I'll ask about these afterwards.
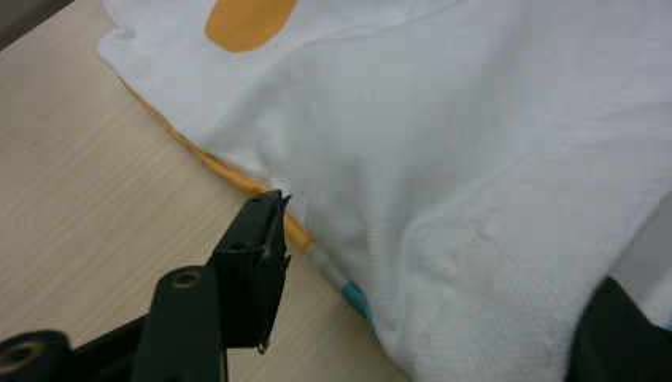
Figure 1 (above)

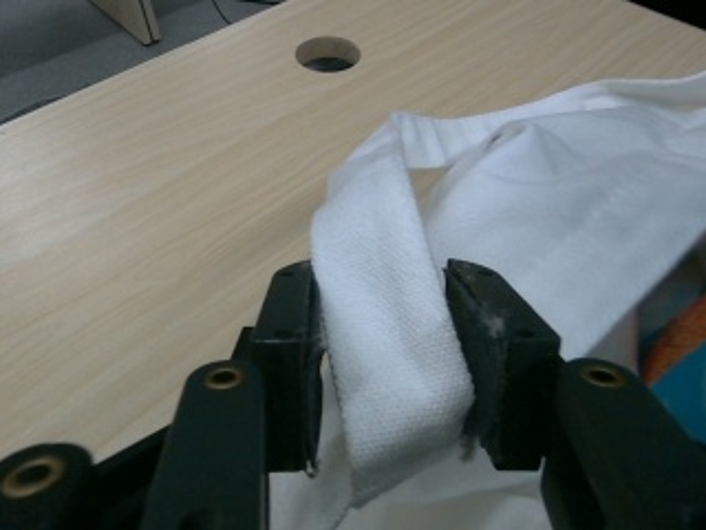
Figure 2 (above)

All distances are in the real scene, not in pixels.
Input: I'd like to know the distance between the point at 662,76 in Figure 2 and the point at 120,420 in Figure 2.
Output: Around 0.425 metres
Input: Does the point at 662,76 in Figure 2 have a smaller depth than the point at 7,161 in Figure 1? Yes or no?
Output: No
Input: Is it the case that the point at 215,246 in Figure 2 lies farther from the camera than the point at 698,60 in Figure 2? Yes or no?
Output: No
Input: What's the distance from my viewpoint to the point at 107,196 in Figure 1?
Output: Around 0.199 metres
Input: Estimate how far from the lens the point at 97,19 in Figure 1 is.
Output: Around 0.318 metres
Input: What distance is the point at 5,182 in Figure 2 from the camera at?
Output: Around 0.277 metres
